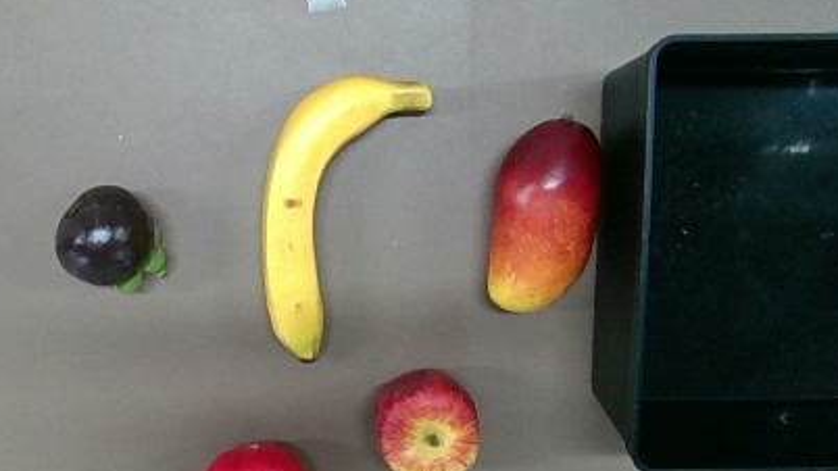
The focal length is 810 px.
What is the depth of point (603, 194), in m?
0.503
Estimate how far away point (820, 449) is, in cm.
46.5
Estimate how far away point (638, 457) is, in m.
0.447
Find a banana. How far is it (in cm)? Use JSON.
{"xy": [344, 107], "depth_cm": 48.7}
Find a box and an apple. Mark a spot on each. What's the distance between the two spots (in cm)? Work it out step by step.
Box: pixel (780, 326), depth ≈ 53.4 cm
Apple: pixel (428, 424), depth ≈ 49.0 cm
Offset in the image plane ≈ 24.8 cm
Depth offset = 53.4 - 49.0 = 4.4 cm
Total distance = √(offset in the image plane² + depth offset²) = √(24.8² + 4.4²) = 25.2 cm
